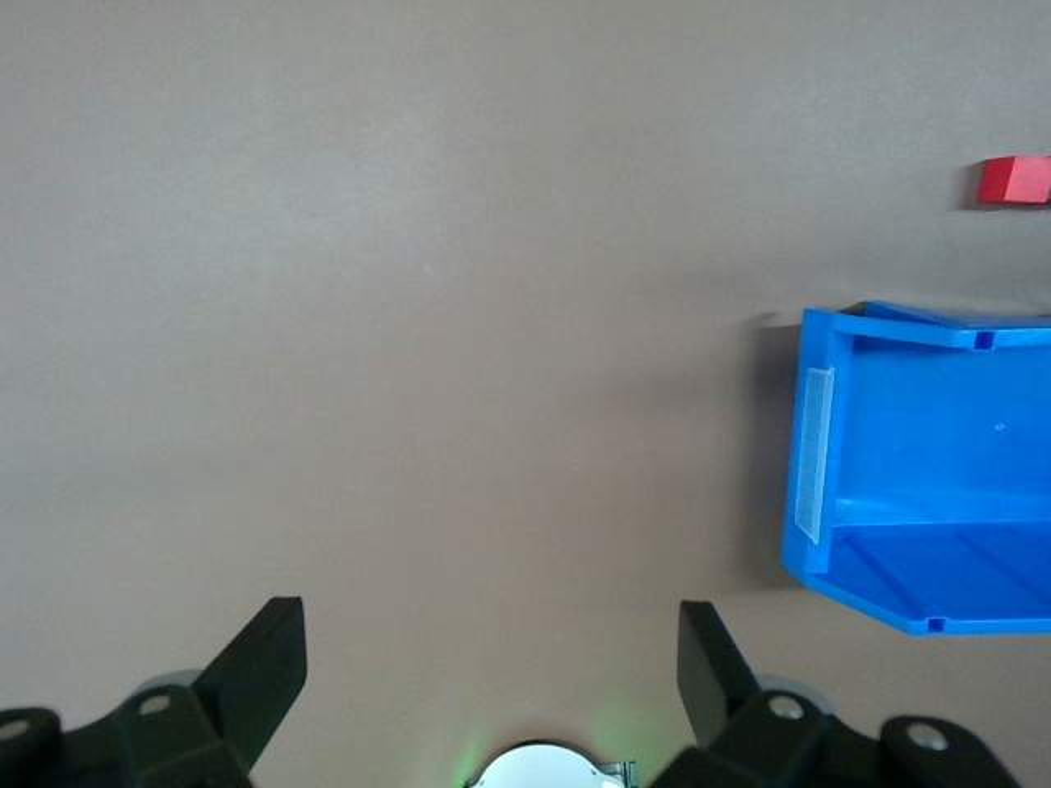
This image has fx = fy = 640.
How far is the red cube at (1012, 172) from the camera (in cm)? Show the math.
Real span ~ 3.7 cm
Endpoints: (1012, 203), (1013, 156)
Span in pixels = sqrt((1013 - 1012)**2 + (203 - 156)**2) = 47 px
Depth = focal length * real span / span in pixels = 640 * 3.7 / 47 = 50.4 cm
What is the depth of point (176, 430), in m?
0.61
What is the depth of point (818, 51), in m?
0.52
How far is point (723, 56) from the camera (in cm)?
52.1
